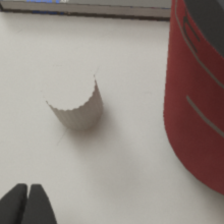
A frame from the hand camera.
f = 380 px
Input: In the actual world, pixel [33, 158] is how far from pixel [58, 115]? [centimeters] Just the number.
Output: 2.9
Input: From where this photo was taken, how far away is pixel [59, 192]? [centimeters] Just the number.
Output: 17.5
Input: Quick one: depth of pixel [58, 115]? [centimeters] Just the number.
Output: 16.7
